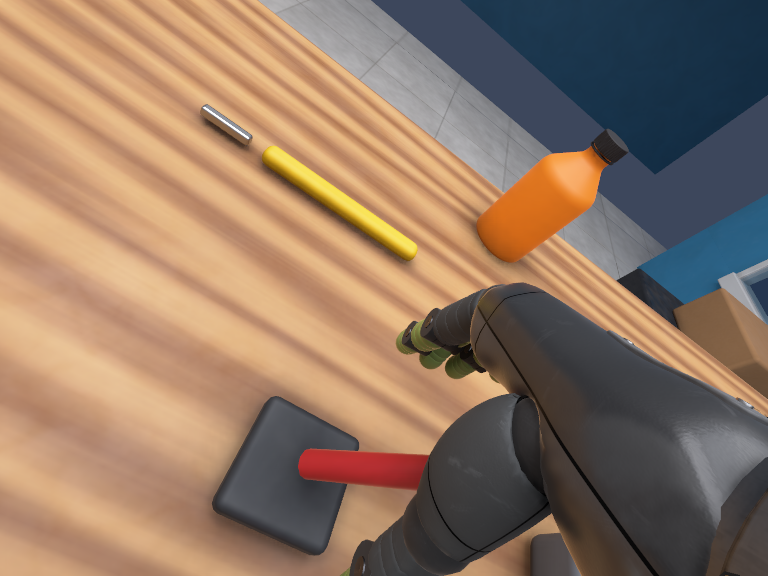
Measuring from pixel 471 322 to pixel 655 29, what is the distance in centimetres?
648.4

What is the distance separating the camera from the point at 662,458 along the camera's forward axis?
0.206ft

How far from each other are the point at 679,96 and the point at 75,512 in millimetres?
6919

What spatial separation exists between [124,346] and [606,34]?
6.40m

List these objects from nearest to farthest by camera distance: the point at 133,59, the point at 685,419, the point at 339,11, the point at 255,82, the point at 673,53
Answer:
the point at 685,419 < the point at 133,59 < the point at 255,82 < the point at 339,11 < the point at 673,53

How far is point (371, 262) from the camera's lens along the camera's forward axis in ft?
1.25

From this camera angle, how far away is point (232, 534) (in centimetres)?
21.2

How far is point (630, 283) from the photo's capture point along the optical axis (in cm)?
170.9

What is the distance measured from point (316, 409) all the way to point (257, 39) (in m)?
0.46

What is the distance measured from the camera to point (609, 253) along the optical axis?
3142mm

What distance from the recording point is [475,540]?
0.10 metres

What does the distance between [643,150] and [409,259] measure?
678.9 centimetres

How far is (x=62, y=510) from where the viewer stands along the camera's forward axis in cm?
18.3

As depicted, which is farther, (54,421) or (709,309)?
(709,309)

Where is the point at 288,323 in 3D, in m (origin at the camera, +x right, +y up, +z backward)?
(-0.074, -0.027, -0.297)

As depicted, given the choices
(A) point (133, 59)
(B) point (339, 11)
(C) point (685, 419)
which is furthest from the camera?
(B) point (339, 11)

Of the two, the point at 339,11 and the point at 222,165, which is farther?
the point at 339,11

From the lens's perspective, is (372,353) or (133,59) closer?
(372,353)

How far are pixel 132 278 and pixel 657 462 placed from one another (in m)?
0.29

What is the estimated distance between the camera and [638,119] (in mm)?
5419

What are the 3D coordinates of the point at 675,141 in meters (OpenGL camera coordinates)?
(4.144, 2.083, -5.481)

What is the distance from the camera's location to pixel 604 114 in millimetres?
5489

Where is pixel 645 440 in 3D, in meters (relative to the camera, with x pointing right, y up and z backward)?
(0.045, -0.026, -0.066)
